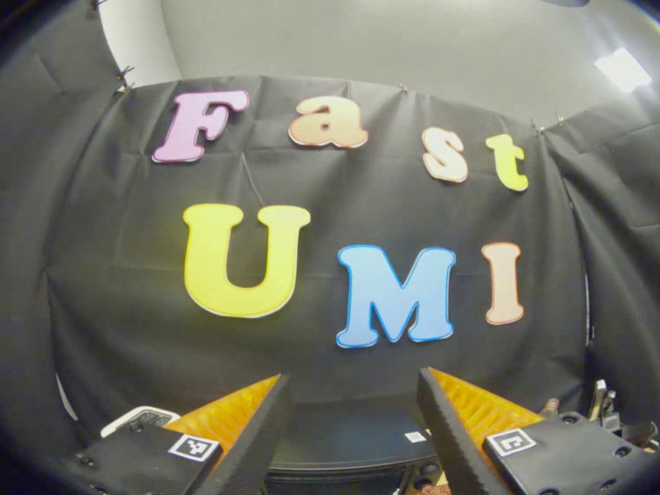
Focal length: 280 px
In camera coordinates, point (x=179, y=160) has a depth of 72.4 centimetres.
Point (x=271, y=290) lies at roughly 67.2 centimetres from the camera.
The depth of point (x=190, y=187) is 70.2 centimetres.
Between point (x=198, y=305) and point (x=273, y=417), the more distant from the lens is point (x=198, y=305).
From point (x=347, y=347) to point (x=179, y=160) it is 78.3 centimetres.
